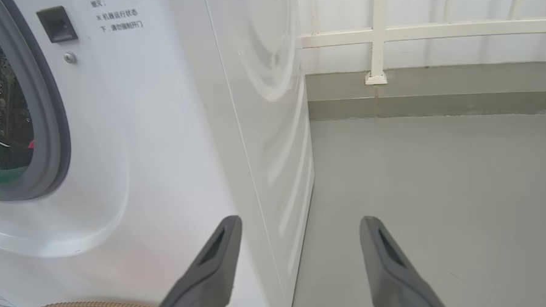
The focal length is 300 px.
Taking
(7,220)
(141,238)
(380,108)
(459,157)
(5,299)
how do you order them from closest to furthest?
(141,238), (7,220), (5,299), (459,157), (380,108)

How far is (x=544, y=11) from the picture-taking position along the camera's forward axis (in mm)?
927

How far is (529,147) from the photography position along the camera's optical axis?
0.772 meters

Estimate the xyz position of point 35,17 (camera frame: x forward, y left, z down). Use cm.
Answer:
(23.1, 16.9, -9.6)

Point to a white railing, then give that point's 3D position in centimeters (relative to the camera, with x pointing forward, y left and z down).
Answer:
[376,31], at (104.2, -34.3, -40.3)

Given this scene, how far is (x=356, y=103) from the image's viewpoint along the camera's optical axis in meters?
1.034

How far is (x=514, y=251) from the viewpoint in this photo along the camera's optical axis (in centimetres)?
51.1

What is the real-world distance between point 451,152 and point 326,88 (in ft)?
1.616

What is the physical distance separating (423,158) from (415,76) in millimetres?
434

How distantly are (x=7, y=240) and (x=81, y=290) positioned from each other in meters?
0.118

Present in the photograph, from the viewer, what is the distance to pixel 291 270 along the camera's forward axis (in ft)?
1.602

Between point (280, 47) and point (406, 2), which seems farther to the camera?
point (406, 2)

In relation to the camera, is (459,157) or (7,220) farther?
(459,157)

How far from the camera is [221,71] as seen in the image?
0.250m

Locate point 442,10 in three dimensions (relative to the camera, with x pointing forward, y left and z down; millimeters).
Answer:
(1030, -564, -476)

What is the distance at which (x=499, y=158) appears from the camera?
0.753 meters

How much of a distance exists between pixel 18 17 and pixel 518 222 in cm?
80.3

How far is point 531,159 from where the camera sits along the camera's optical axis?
728 mm
